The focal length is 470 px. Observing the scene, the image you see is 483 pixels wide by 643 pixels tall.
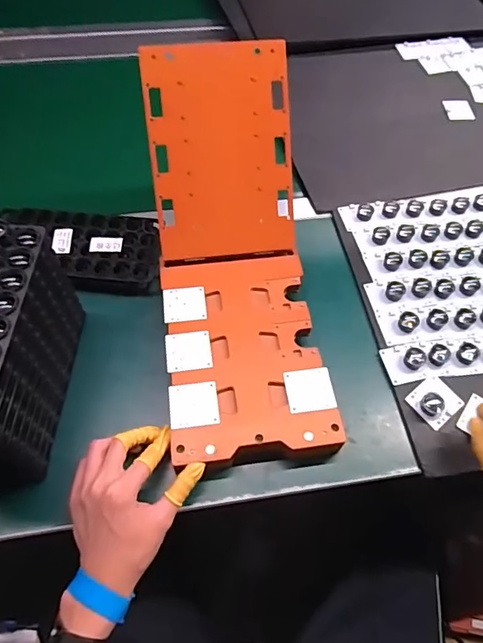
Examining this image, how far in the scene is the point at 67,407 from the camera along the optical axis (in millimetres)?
514

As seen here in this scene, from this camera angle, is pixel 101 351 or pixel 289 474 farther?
pixel 101 351

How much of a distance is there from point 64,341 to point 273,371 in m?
0.228

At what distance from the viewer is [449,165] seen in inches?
27.63

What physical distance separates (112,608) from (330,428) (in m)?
0.247

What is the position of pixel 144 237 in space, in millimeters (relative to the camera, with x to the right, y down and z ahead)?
(-122, -107, 587)

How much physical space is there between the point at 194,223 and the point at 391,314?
259mm

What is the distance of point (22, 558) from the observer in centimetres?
79.1

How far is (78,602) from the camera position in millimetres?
416

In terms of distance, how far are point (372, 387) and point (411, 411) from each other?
0.153 feet

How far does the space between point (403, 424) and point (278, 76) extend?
400 millimetres

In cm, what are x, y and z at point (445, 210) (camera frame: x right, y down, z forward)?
(28.5, -15.6, 64.5)

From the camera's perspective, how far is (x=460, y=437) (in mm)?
487

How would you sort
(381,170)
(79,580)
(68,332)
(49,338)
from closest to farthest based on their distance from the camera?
(79,580) < (49,338) < (68,332) < (381,170)

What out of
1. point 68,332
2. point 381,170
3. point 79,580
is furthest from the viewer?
point 381,170

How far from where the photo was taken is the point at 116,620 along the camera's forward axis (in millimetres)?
415

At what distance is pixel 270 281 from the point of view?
1.824 ft

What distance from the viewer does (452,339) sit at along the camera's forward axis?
55.2cm

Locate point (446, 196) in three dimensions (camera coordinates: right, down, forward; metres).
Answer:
(0.290, -0.178, 0.654)

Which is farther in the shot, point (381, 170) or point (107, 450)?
point (381, 170)

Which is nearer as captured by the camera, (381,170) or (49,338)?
(49,338)

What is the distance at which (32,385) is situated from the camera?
43.1 cm

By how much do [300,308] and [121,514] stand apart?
0.277m
